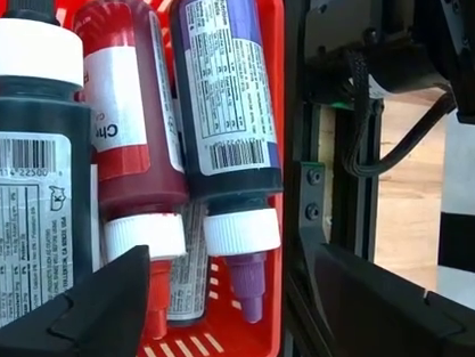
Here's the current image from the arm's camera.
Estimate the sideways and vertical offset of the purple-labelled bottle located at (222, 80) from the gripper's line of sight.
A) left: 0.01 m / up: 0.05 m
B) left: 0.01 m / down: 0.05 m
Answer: A)
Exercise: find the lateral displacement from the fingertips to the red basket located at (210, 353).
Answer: left: 0.01 m
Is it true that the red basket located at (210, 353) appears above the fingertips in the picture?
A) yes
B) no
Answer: B)
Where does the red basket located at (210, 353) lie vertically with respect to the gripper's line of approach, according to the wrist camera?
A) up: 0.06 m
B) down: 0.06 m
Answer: B)
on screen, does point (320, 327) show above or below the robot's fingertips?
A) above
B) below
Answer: B)
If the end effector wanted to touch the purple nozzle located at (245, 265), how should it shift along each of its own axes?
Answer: right: 0.00 m / down: 0.01 m / forward: 0.02 m
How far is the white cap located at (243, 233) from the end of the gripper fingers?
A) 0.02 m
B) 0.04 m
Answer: A)
